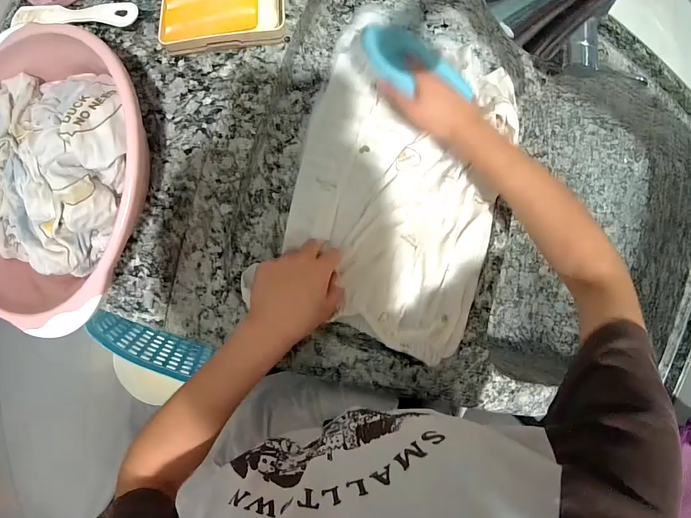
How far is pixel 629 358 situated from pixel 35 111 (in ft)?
1.715

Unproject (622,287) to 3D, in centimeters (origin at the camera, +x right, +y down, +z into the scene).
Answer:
(23.8, 2.6, 26.2)

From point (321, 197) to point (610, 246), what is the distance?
0.302 metres

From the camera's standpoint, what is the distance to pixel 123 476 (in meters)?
0.259

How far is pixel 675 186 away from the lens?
0.504 m

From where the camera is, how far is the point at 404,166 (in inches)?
17.10

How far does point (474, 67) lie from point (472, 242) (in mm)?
231

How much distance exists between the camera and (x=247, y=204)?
1.296 feet

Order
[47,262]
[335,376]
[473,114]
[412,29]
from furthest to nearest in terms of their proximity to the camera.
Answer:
1. [412,29]
2. [335,376]
3. [473,114]
4. [47,262]

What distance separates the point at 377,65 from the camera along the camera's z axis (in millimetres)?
373

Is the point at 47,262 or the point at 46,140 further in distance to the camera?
the point at 47,262

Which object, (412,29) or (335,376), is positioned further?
(412,29)

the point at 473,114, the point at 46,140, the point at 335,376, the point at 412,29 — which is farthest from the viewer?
the point at 412,29

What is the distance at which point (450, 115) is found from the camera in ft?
1.189

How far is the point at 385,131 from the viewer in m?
0.434

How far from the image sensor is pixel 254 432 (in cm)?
41.4

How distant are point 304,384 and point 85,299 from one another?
27.8 cm

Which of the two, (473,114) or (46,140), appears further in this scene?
(473,114)

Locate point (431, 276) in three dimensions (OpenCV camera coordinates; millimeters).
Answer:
(96, 20, 420)

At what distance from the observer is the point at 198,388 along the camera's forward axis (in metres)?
0.305

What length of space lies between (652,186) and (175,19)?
0.846 m

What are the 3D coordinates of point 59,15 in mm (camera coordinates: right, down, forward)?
(-314, -268, 264)

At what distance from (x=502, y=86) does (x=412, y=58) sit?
159mm
